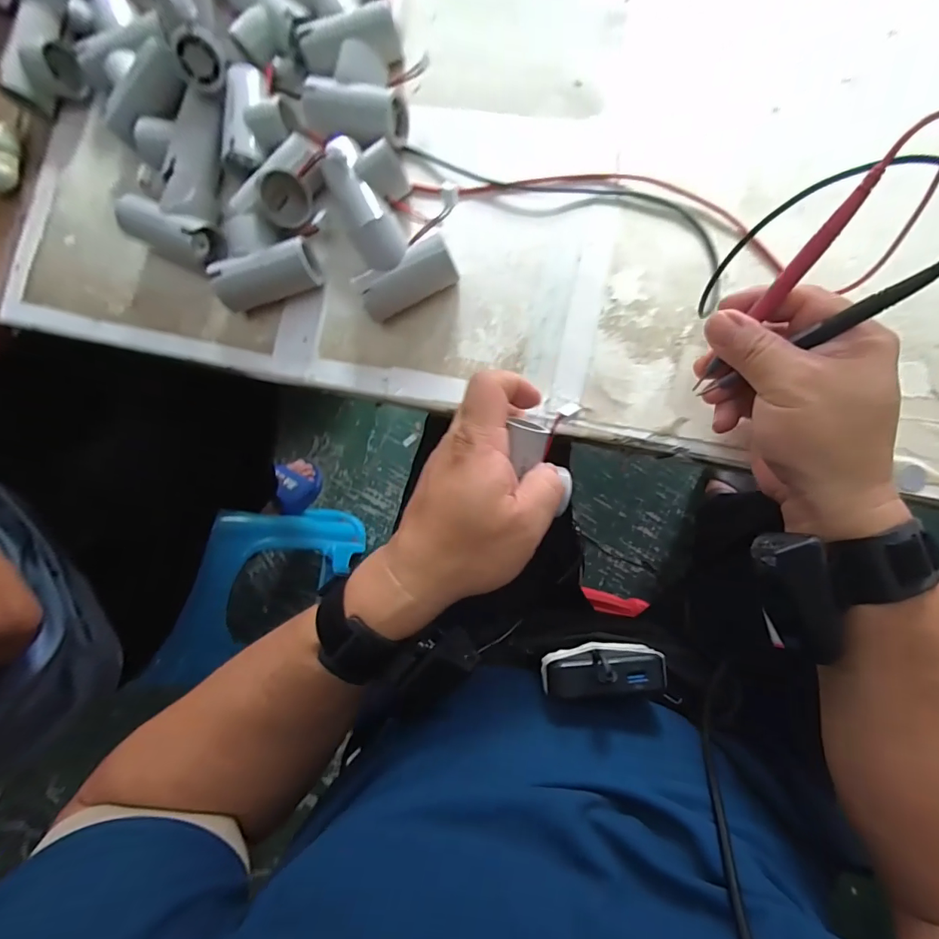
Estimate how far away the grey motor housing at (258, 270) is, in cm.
35.1
